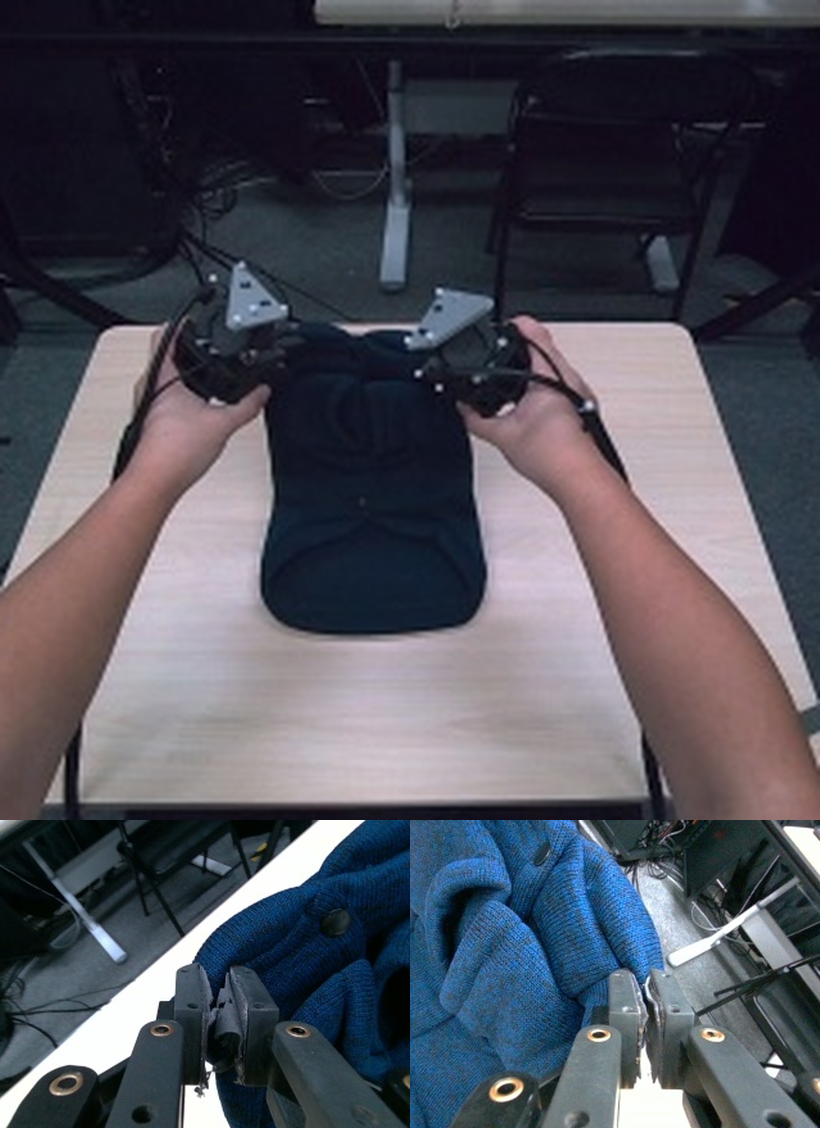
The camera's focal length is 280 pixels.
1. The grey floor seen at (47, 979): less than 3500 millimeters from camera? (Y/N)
Y
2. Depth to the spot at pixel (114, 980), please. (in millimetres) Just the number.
1417
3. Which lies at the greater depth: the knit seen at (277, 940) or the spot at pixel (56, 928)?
spot at pixel (56, 928)
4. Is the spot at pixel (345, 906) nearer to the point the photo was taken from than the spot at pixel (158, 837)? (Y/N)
Y
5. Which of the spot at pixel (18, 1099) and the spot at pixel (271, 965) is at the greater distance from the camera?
spot at pixel (18, 1099)
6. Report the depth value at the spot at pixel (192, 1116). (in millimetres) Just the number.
285
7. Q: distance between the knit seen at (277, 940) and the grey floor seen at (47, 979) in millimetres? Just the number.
1760
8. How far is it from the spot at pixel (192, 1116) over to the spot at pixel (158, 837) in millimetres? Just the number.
1130
